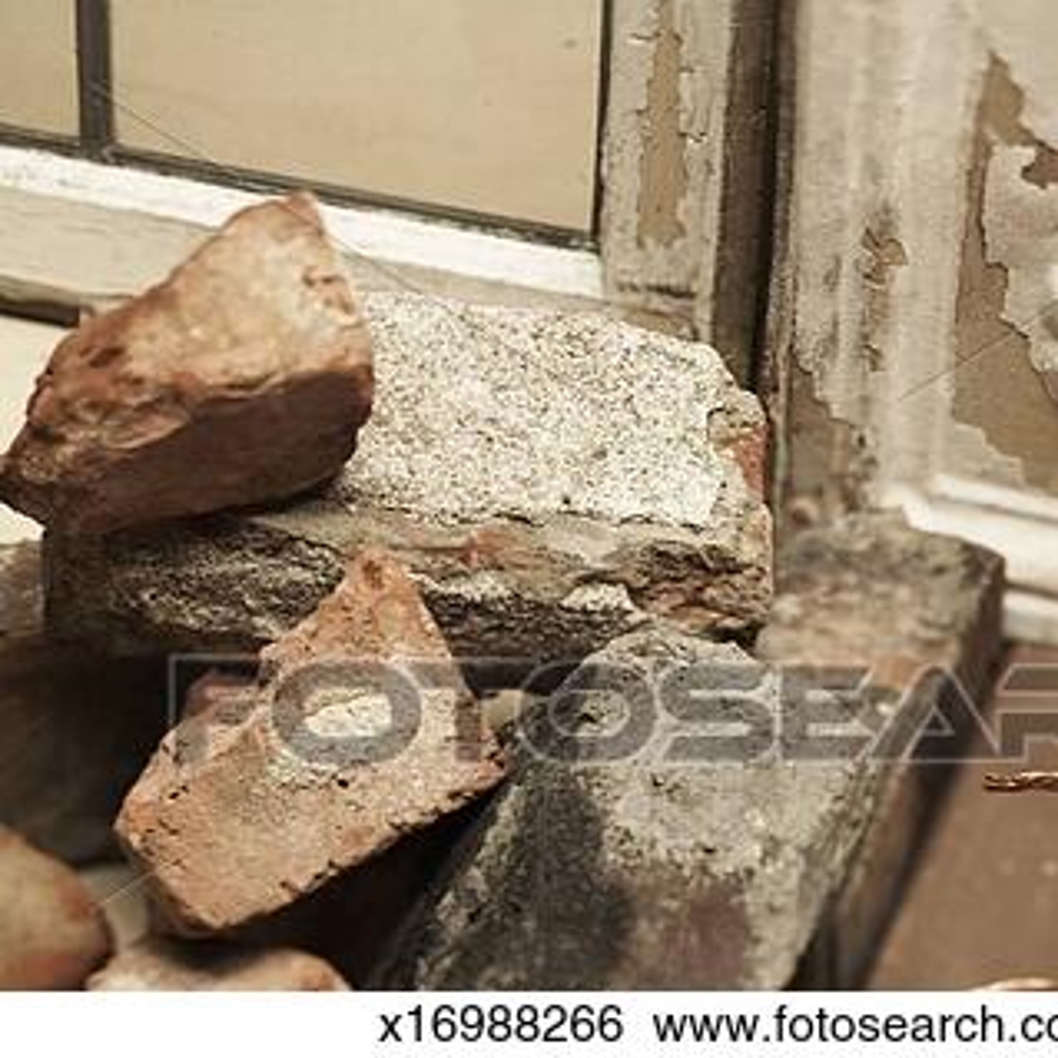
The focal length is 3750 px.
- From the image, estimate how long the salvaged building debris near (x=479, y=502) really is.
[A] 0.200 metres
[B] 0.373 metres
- A
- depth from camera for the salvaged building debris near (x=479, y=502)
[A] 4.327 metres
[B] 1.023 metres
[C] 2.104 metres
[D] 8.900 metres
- B
